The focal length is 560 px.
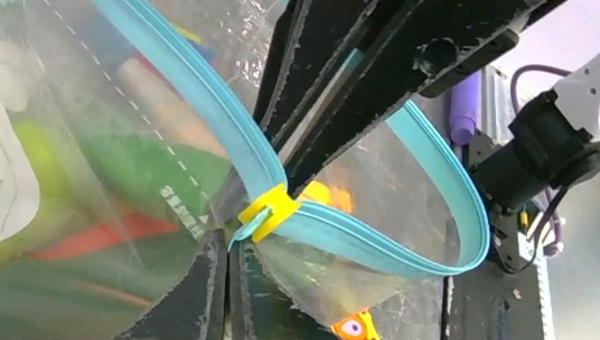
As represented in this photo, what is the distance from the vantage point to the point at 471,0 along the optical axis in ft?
0.417

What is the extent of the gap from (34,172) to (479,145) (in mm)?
602

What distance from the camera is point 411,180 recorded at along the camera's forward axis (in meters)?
0.231

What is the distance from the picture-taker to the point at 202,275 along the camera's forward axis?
0.347 ft

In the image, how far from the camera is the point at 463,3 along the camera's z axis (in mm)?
128

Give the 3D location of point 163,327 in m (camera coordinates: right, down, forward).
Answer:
(-0.020, 0.023, 0.081)

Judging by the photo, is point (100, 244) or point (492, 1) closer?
point (492, 1)

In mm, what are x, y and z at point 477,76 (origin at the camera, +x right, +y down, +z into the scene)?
(232, -125, 777)

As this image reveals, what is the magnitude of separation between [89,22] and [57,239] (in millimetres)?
77

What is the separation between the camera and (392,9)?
0.454 ft

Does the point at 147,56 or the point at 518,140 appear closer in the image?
the point at 147,56

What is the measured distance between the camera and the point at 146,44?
0.490 ft

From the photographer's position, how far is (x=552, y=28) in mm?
845

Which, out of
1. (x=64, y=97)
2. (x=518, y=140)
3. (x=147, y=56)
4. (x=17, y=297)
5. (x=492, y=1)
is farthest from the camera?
(x=518, y=140)

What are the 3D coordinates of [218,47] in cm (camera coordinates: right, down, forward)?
(-3.6, -5.3, 24.4)

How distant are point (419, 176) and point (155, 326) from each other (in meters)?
0.165

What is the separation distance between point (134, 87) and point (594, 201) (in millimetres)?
788

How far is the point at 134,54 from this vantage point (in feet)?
0.503

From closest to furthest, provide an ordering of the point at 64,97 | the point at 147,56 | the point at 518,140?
the point at 147,56 < the point at 64,97 < the point at 518,140

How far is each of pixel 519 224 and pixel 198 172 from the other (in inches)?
22.32

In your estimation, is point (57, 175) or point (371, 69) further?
point (57, 175)

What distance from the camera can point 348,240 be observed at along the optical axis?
161 mm

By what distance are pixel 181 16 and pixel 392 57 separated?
129 millimetres
